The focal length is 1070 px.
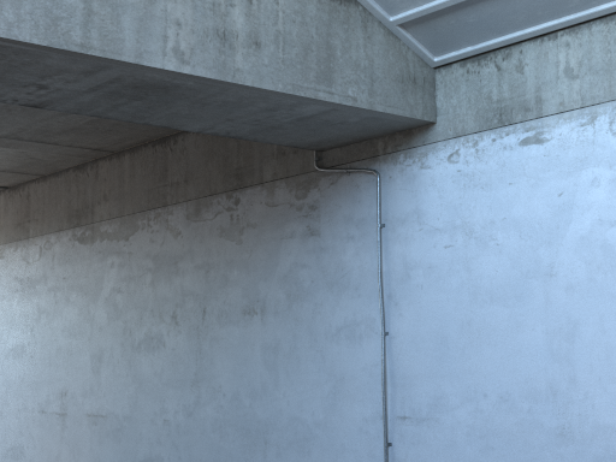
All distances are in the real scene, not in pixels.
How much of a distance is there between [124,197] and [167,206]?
0.71 meters

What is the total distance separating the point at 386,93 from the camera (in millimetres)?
6364

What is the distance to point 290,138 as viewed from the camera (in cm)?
701

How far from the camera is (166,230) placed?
29.2ft

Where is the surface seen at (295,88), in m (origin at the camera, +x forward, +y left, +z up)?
(5.90, 0.07, 0.79)

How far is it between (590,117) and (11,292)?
7.11 m

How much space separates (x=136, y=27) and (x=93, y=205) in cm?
480

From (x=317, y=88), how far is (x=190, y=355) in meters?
3.23

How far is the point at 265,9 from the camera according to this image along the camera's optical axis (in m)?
5.82

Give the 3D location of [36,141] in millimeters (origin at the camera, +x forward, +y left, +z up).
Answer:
(9105, 2302, 761)

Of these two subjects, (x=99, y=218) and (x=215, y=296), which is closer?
(x=215, y=296)

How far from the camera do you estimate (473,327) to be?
6.29 m

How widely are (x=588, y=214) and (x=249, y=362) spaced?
123 inches

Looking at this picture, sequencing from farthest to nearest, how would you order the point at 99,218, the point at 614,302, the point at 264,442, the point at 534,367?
1. the point at 99,218
2. the point at 264,442
3. the point at 534,367
4. the point at 614,302

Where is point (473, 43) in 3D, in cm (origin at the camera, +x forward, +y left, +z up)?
(635, -99, 112)

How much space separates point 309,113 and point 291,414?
2312 millimetres

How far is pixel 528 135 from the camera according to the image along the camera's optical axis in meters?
6.07

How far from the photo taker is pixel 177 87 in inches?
224

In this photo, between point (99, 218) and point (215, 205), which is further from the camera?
point (99, 218)

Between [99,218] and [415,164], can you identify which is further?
[99,218]

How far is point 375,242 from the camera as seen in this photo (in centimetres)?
697

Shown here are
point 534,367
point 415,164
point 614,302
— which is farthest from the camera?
point 415,164

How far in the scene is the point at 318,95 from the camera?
600cm
